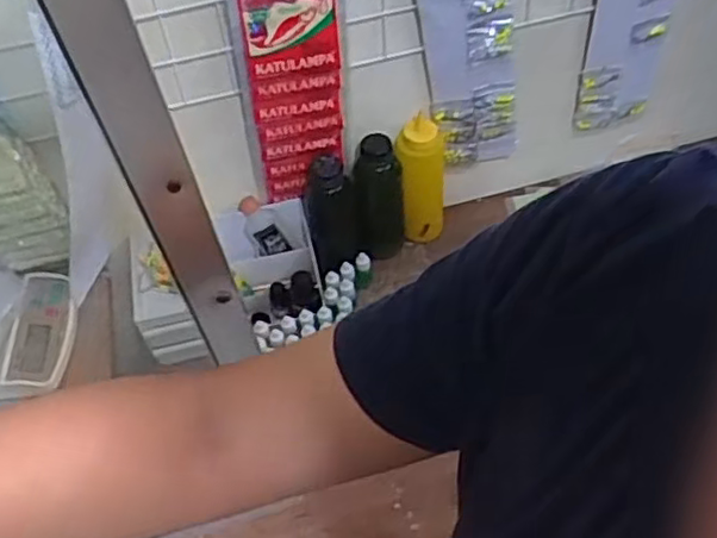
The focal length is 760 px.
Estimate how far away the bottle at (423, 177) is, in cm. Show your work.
Endpoints: (419, 112), (419, 243)
True size ≈ 16.7 cm
Size in pixels = 243 - 112 = 131 px
Depth = focal length · true size / size in pixels = 760 · 16.7 / 131 = 96.9 cm
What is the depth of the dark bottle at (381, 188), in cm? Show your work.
Endpoints: (372, 133), (381, 260)
True size ≈ 16.1 cm
Size in pixels = √((381 - 372)² + (260 - 133)²) = 127 px
Depth = focal length · true size / size in pixels = 760 · 16.1 / 127 = 96.3 cm
